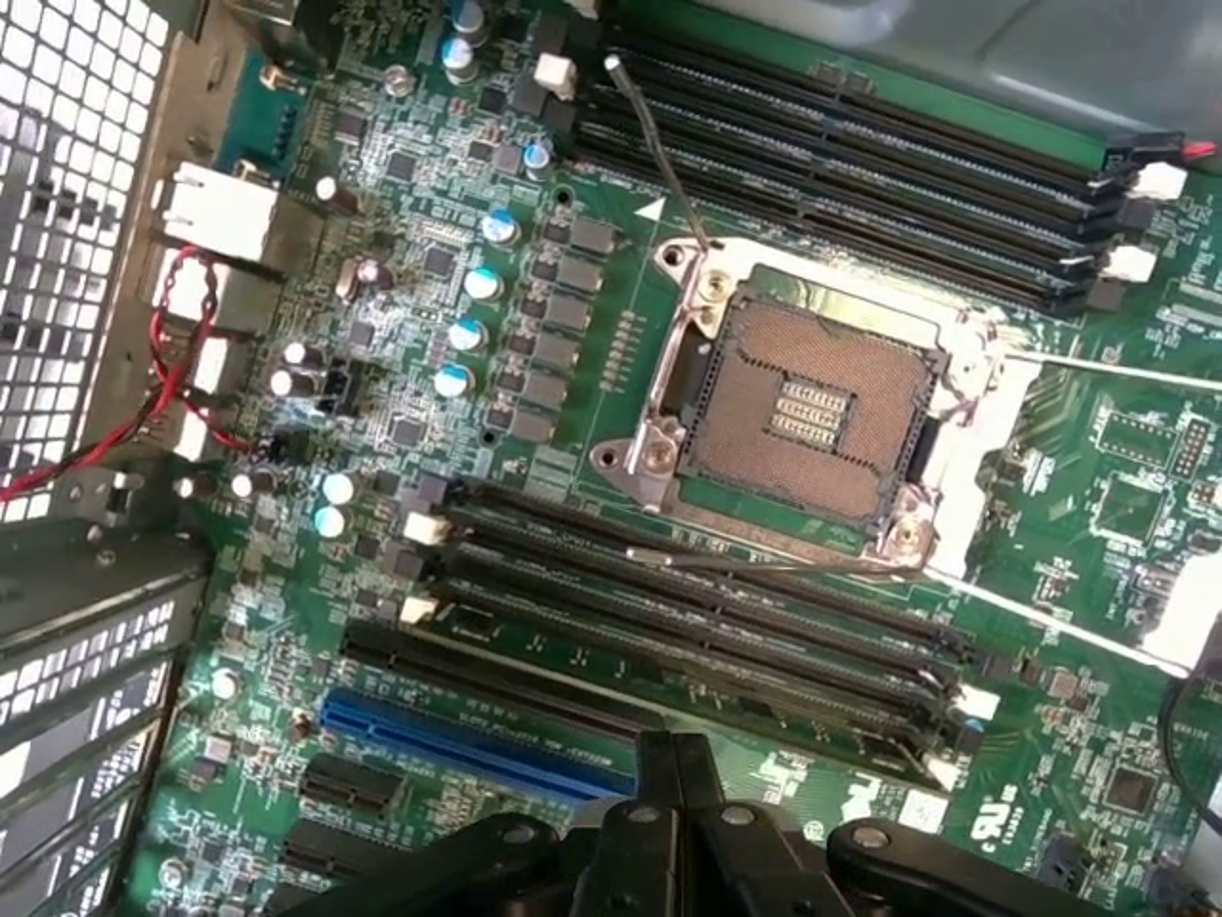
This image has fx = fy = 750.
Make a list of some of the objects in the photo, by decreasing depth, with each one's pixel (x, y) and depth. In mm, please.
green computer motherboard: [1110, 482], 203 mm
red and black wire: [1177, 690], 203 mm

